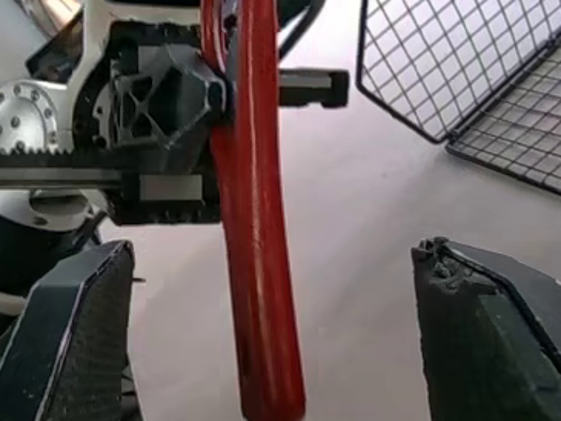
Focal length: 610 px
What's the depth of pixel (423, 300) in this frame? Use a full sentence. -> In this image, the depth of pixel (423, 300) is roughly 10.0 cm.
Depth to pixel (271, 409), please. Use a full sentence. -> The range from the camera to pixel (271, 409) is 7.8 cm.
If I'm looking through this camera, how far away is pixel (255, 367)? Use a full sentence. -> The distance between the lens and pixel (255, 367) is 8.0 cm.
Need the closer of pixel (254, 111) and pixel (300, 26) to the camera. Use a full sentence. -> Of pixel (300, 26) and pixel (254, 111), the one nearer the lens is pixel (254, 111).
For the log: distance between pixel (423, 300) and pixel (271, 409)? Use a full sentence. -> distance from pixel (423, 300) to pixel (271, 409) is roughly 3.4 cm
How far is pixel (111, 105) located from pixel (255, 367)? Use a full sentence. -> The real-world distance between pixel (111, 105) and pixel (255, 367) is approximately 12.6 cm.
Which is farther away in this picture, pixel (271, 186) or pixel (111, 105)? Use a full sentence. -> Depth comparison of pixel (271, 186) and pixel (111, 105): the farther is pixel (111, 105).
